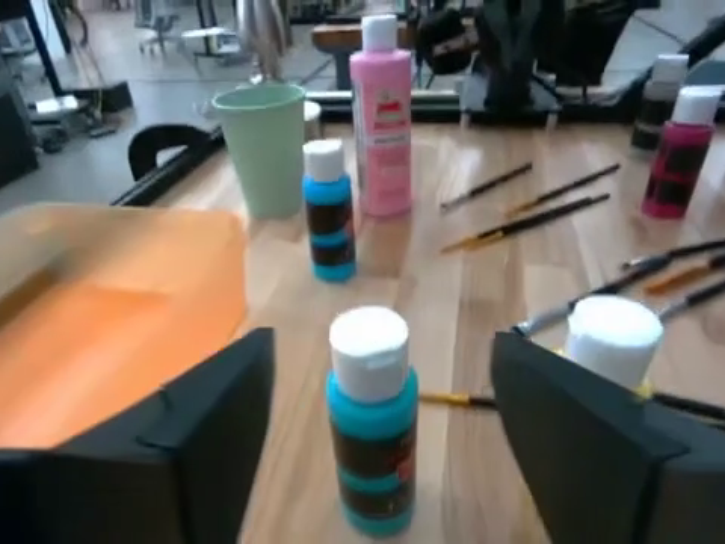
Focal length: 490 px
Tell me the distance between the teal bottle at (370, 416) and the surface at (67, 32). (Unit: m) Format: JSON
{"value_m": 5.227}

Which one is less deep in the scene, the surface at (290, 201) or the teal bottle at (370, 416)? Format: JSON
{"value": "teal bottle at (370, 416)"}

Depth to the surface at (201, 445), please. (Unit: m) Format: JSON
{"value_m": 0.067}

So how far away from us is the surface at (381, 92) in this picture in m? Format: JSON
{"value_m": 0.388}

